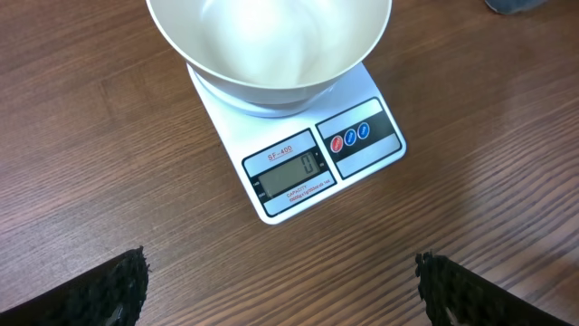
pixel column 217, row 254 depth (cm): 25.2
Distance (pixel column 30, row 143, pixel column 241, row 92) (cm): 20.7
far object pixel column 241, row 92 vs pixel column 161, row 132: pixel column 161, row 132
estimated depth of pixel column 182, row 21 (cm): 21.7
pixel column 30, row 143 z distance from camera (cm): 25.5
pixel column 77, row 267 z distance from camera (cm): 23.9
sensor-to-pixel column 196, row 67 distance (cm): 17.9
